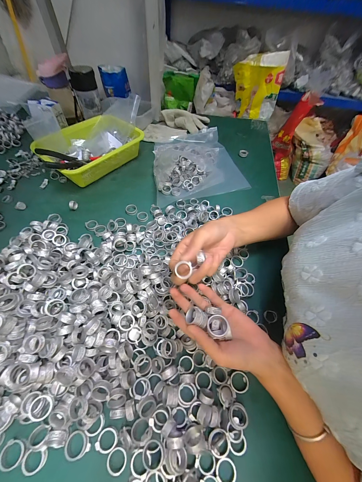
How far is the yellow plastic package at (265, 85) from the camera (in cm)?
135.2
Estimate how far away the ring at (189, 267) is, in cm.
24.8
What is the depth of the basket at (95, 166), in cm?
56.9
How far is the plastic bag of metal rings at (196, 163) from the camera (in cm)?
60.1
